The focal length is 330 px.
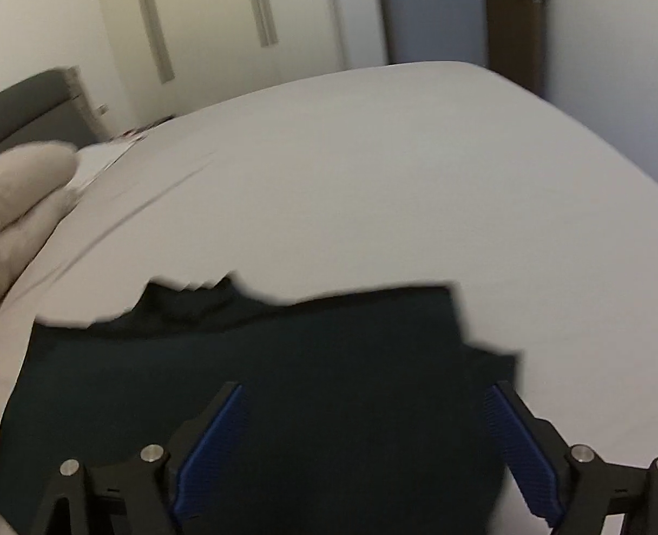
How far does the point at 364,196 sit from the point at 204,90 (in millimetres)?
2257

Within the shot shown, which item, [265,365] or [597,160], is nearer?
[265,365]

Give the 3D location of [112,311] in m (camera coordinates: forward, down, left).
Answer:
(0.328, 0.046, 0.258)

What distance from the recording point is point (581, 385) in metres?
0.148

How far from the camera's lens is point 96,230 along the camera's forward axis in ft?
1.819

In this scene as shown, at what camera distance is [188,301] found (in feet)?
0.925

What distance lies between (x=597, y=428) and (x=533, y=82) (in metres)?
2.247

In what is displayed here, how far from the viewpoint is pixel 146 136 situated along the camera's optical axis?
4.223 feet

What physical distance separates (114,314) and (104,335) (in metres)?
0.050

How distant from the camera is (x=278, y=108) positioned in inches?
33.01

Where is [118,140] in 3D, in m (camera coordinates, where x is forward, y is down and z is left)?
(1.425, -0.691, 1.143)

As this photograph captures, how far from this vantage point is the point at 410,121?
52.8 cm

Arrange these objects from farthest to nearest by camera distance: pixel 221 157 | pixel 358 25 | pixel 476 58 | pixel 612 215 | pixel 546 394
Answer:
pixel 476 58 > pixel 358 25 > pixel 221 157 > pixel 612 215 > pixel 546 394

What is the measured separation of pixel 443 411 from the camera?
0.155 metres

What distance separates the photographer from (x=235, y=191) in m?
0.464

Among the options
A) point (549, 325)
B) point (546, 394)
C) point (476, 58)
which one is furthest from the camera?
point (476, 58)

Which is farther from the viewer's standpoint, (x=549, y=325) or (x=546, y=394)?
(x=549, y=325)

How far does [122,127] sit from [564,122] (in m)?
2.573

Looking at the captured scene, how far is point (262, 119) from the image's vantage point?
78.4 cm

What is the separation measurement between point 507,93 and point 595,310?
24.73 inches

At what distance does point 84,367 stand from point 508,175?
0.499 meters

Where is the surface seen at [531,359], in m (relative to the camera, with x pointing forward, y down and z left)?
(0.173, 0.056, -0.126)

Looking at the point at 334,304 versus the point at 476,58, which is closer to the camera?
the point at 334,304
